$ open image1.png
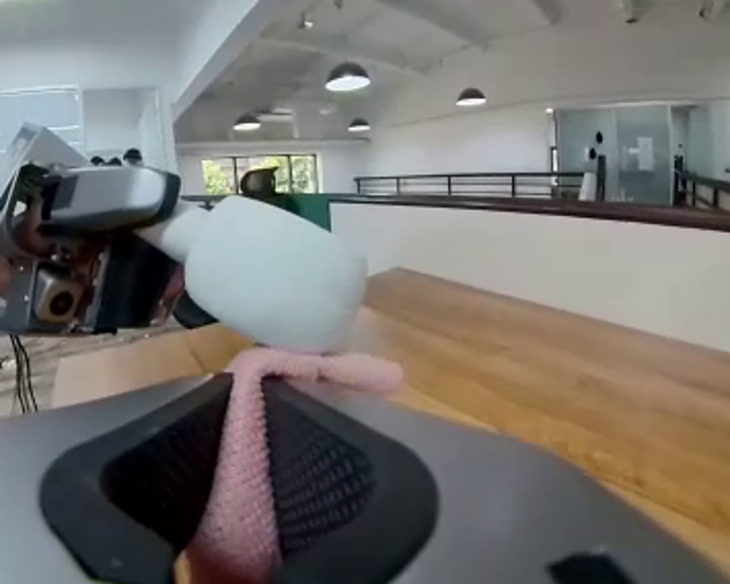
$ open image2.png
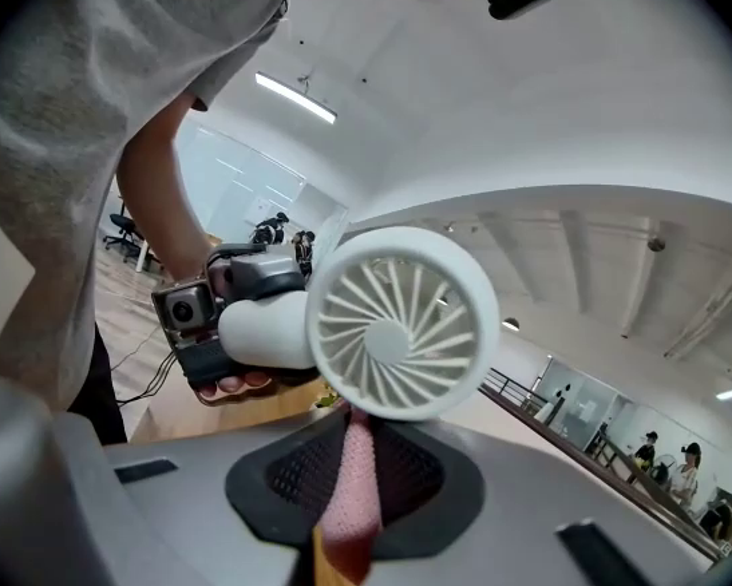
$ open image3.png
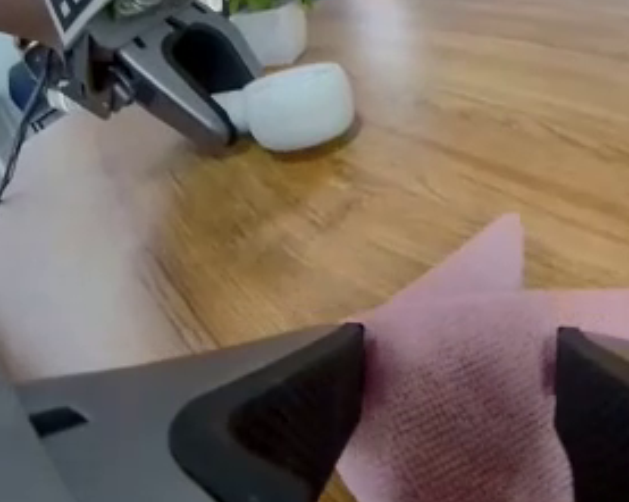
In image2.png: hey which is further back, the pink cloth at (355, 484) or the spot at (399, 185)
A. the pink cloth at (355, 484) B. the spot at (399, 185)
B
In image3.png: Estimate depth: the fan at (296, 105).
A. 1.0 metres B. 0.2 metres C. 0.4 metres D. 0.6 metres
B
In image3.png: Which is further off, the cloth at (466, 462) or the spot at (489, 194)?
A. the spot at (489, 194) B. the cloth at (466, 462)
A
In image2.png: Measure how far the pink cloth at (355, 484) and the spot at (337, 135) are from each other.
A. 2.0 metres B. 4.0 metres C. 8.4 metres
B
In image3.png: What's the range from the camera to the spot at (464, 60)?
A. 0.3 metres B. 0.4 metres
A
